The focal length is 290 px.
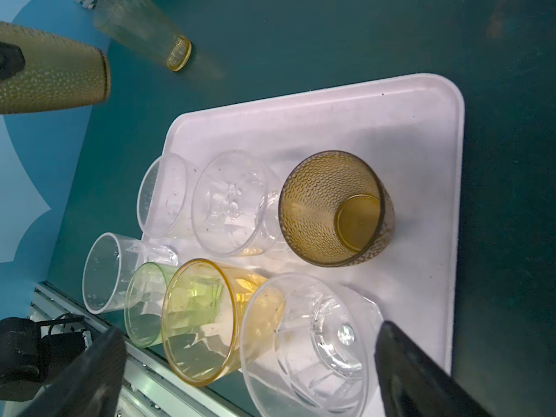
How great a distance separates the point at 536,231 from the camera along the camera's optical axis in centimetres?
20.7

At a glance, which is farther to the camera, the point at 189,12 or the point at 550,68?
the point at 189,12

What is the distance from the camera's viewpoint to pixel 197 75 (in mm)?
441

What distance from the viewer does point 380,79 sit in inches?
10.94

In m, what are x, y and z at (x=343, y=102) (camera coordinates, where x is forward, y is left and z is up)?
(0.292, -0.066, 0.103)

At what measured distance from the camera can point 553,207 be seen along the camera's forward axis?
0.672 ft

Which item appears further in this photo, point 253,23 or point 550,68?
point 253,23

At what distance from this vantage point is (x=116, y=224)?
49.6cm

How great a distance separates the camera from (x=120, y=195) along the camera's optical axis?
1.659ft

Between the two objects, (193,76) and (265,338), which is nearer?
(265,338)

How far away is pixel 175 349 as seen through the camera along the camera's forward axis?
240 mm

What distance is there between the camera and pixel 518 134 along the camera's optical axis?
8.60 inches

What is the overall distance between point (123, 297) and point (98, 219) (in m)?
0.301

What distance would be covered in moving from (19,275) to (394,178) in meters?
0.801

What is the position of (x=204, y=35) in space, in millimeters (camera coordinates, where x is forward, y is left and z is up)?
(450, 125, 278)

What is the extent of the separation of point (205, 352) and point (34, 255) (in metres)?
0.639

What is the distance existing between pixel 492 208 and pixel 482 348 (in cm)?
8.7

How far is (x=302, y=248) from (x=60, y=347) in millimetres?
420

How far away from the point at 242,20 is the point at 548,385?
46.6 centimetres

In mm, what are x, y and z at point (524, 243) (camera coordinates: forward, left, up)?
(210, -159, -20)

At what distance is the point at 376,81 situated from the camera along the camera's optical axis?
0.268 meters

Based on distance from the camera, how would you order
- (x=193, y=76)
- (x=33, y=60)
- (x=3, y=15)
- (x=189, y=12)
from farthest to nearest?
(x=3, y=15) → (x=189, y=12) → (x=193, y=76) → (x=33, y=60)

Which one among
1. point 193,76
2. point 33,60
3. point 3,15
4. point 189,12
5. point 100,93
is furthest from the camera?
point 3,15
